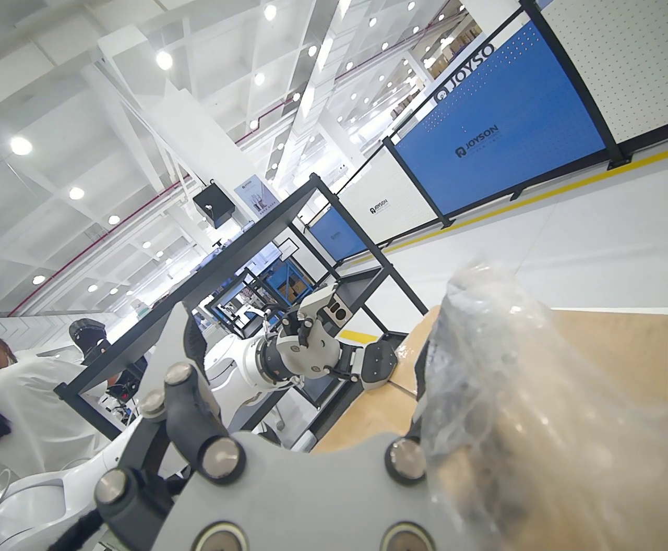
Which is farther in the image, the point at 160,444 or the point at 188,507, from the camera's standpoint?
the point at 160,444

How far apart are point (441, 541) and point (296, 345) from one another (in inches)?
10.06

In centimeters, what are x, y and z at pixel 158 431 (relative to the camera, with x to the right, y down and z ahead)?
(-4.9, 4.7, 7.1)

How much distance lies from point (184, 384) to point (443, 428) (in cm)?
7.4

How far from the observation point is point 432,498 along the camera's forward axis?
54 millimetres

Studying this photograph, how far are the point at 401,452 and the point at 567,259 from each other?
1.707 meters

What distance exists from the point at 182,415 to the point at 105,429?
634 mm

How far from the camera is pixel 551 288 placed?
1.183 m

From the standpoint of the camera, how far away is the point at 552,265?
1273 mm

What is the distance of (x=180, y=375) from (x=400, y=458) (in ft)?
0.218

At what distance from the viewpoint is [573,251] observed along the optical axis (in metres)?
1.241

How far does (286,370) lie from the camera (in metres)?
0.319

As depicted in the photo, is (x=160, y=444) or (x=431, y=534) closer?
(x=431, y=534)

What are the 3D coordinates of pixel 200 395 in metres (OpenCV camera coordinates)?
(-0.038, 0.037, 0.075)

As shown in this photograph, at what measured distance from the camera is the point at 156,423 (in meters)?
0.073

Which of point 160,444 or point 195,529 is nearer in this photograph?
point 195,529

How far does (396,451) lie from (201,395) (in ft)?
0.187

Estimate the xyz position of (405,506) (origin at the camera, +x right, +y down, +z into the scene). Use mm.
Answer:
(17, 49, 51)

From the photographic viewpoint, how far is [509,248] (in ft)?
5.412

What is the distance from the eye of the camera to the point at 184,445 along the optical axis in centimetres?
6.2

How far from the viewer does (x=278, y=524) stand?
4.9cm
